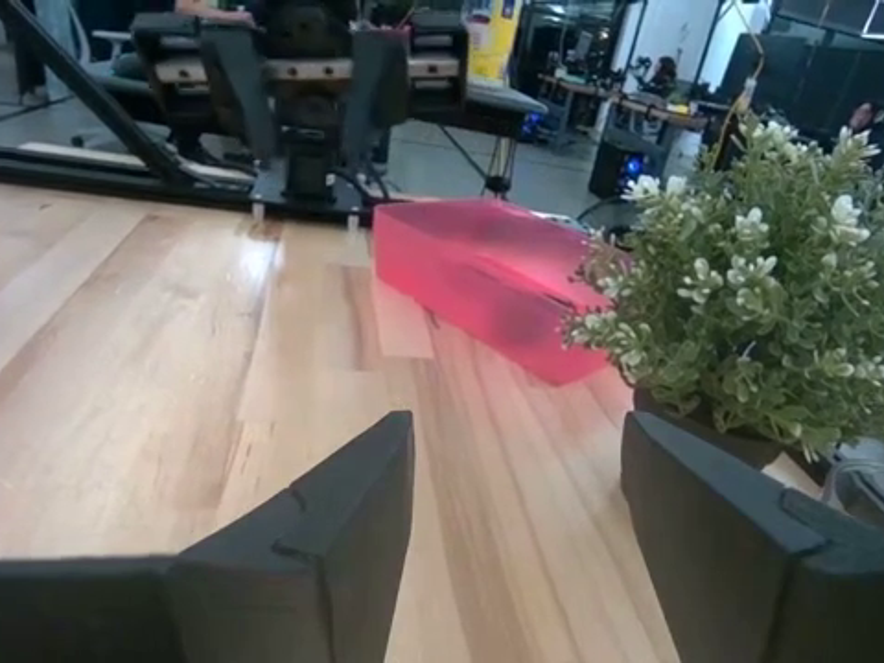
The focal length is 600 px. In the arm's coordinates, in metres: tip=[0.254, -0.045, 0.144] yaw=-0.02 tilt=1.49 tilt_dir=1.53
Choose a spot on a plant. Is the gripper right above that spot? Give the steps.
Plant: at (787, 321)
Spot straight below the gripper: below the image
Gap right in the image ≈ 0.118 m
Gap up in the image ≈ 0.121 m
Image right, in the arm's axes = (cos(yaw), sin(yaw)) = (cos(-0.02), sin(-0.02)) = (1.000, -0.020)
Image up, in the arm's axes = (-sin(yaw), cos(yaw)) = (0.020, 1.000)
Move = gap right * image right + gap up * image up = 0.118 * (1.000, -0.020) + 0.121 * (0.020, 1.000) = (0.120, 0.119) m
Target = tip + move = (0.254, -0.045) + (0.120, 0.119) = (0.374, 0.074) m
Distance to move = sqrt(0.120^2 + 0.119^2) = 0.169 m
Lined up (within 0.02 m)? 0.169 >= 0.02, so no
